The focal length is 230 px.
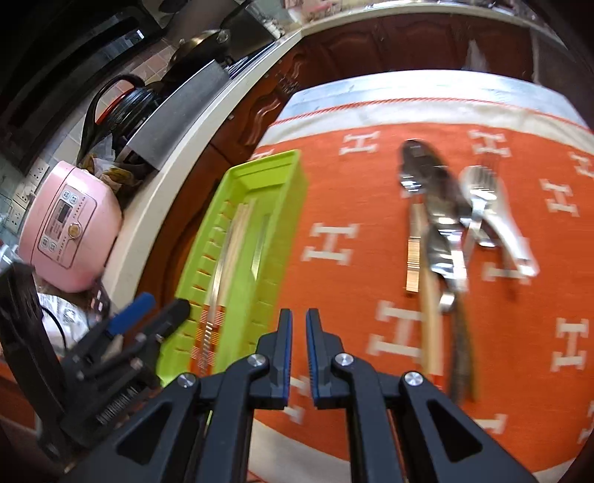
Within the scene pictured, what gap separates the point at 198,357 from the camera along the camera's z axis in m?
0.237

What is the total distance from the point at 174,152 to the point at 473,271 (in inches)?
19.20

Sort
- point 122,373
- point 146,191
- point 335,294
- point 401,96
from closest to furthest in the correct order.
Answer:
point 122,373
point 335,294
point 401,96
point 146,191

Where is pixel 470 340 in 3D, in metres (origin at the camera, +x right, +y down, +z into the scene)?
(0.131, 0.064, 0.126)

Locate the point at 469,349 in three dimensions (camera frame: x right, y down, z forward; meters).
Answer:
(0.128, 0.070, 0.124)

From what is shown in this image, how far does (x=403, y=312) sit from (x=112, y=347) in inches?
15.07

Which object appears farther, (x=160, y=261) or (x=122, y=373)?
(x=160, y=261)

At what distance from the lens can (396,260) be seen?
185 millimetres

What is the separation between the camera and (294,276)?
0.748ft

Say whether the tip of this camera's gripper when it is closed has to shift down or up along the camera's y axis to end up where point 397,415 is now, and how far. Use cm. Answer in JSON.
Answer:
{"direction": "down", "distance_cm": 1.9}

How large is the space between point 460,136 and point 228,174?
0.315 m

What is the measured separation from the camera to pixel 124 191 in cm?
39.5

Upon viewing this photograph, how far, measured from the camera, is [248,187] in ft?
1.058

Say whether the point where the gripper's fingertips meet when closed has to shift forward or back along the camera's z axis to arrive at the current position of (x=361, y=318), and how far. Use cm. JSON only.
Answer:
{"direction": "forward", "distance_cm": 5.0}

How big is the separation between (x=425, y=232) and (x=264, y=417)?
0.743 ft

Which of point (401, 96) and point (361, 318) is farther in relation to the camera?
point (401, 96)

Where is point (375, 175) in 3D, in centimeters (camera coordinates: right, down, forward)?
(8.7, -9.0, 23.3)

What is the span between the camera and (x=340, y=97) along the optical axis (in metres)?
0.347

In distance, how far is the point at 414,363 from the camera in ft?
0.469

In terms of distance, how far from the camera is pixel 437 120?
8.66 inches

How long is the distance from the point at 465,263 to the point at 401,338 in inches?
3.19

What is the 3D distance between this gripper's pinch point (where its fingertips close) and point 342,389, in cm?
6.3

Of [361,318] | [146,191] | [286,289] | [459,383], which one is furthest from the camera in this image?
[146,191]

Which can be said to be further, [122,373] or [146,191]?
[146,191]

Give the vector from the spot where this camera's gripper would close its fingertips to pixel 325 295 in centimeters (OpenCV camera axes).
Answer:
(2.4, 0.0, 7.5)

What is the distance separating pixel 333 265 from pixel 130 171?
447 millimetres

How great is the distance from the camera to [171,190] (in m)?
0.327
